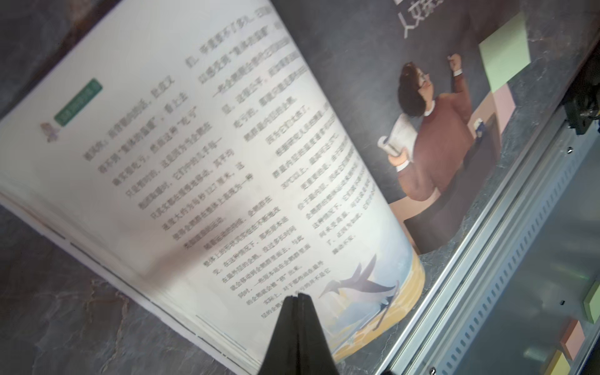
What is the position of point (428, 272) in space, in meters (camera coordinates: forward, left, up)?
(0.239, -0.148, -0.092)

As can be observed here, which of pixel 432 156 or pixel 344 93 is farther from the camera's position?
pixel 432 156

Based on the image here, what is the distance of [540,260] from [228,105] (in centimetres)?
48.9

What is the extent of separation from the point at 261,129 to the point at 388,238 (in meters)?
0.121

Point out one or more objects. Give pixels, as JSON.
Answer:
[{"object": "green sticky note", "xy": [505, 53]}]

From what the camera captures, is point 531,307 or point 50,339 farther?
point 531,307

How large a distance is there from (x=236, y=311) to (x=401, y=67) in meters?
0.207

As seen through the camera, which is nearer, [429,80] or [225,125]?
[225,125]

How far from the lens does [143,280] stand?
0.449ft

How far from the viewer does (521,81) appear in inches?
9.94

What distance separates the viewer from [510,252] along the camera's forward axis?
11.45 inches

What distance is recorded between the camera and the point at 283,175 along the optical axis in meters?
0.126

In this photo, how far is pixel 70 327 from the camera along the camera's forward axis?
0.414ft

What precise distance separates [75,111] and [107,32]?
3.8cm

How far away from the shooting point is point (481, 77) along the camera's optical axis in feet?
0.702

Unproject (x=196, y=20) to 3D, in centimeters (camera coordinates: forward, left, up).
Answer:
(9.6, 4.6, 7.0)

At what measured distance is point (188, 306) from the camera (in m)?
0.148

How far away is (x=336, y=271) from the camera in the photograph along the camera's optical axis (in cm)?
15.3
